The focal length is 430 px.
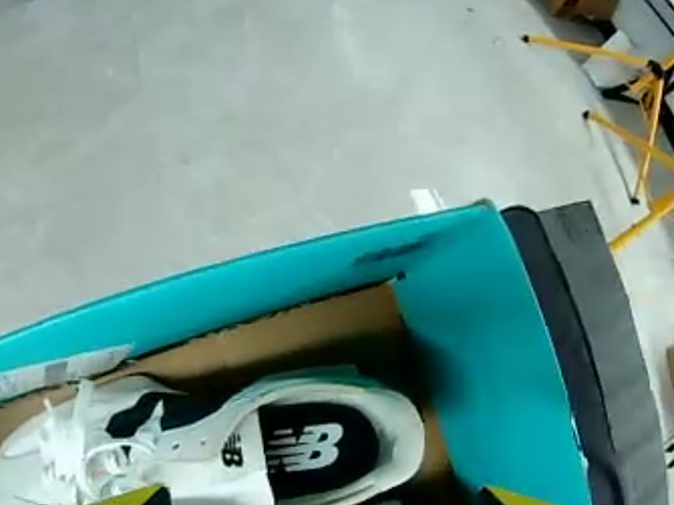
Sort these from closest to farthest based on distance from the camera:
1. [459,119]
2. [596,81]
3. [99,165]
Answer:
[99,165]
[459,119]
[596,81]

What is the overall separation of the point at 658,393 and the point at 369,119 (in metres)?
1.611

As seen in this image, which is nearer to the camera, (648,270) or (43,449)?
(43,449)

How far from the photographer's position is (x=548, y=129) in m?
1.623

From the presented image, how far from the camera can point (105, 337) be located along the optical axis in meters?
0.178

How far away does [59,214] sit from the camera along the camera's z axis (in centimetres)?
103.6

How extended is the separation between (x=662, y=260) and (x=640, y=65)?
3.116ft

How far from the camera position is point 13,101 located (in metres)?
1.118

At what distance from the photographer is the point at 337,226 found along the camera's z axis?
1.217 meters

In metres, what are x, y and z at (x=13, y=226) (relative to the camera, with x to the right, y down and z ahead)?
(-0.950, -0.132, 0.990)

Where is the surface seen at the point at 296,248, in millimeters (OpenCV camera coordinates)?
(-16, -2, 169)

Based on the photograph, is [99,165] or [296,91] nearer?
[99,165]

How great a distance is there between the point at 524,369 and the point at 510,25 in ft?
7.379

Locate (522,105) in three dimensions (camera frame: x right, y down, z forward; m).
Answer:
(0.782, -0.664, 1.629)

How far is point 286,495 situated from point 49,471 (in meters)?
0.152

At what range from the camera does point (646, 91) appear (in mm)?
1726

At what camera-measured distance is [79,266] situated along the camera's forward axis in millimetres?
1004

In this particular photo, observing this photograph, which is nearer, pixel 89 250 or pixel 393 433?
pixel 393 433

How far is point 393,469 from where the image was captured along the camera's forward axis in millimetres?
199

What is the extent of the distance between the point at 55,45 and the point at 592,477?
1931 mm

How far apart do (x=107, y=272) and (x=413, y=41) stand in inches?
56.46

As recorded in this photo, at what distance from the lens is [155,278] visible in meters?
1.046

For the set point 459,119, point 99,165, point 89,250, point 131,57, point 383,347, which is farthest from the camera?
point 459,119
